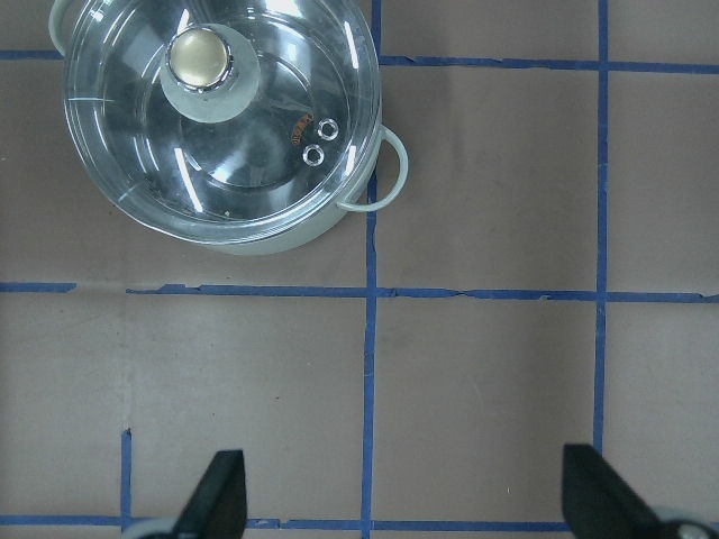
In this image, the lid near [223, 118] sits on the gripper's left.
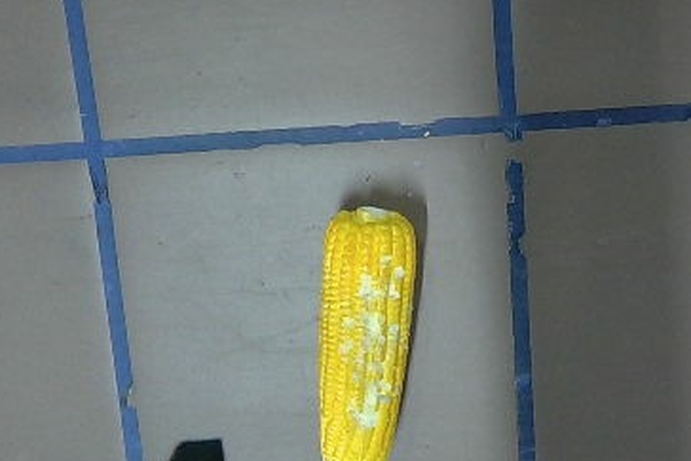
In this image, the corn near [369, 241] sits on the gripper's left.
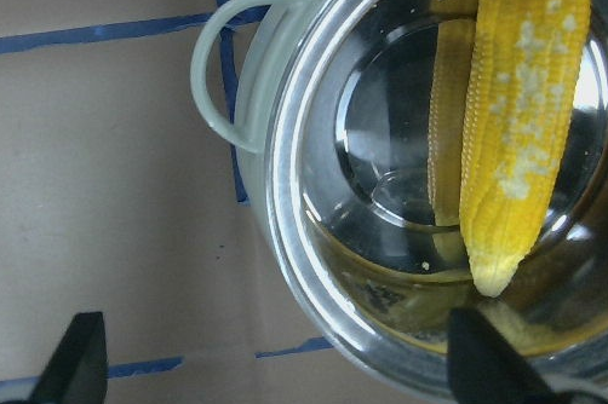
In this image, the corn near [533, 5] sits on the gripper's right.
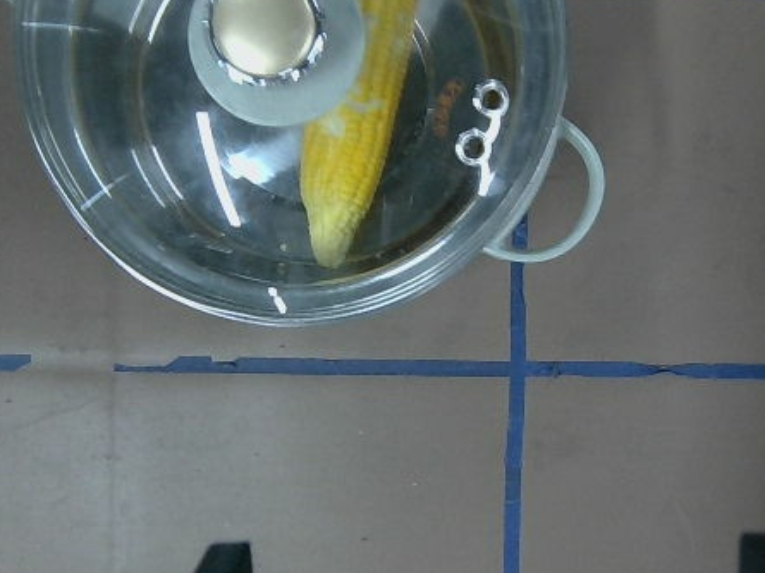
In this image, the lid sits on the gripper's left.
